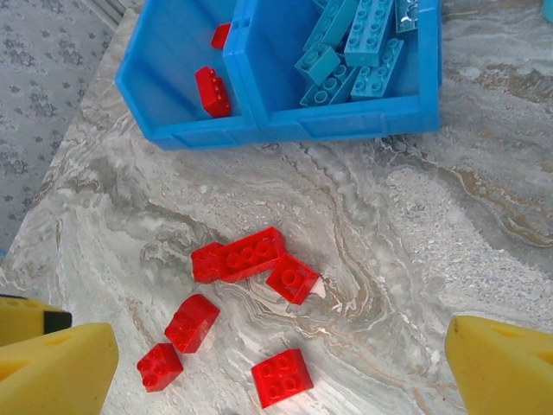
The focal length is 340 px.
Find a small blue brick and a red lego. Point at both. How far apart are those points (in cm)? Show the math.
Small blue brick: at (369, 32), depth: about 30.4 cm
Red lego: at (282, 376), depth: about 26.3 cm
Offset in the image plane: about 30.2 cm
Depth offset = 30.4 - 26.3 = 4.1 cm
Straight-line distance = sqrt(offset in the image plane^2 + depth offset^2) = sqrt(30.2^2 + 4.1^2) = 30.5 cm
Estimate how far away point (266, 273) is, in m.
0.320
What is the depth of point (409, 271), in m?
0.265
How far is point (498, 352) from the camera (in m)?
0.073
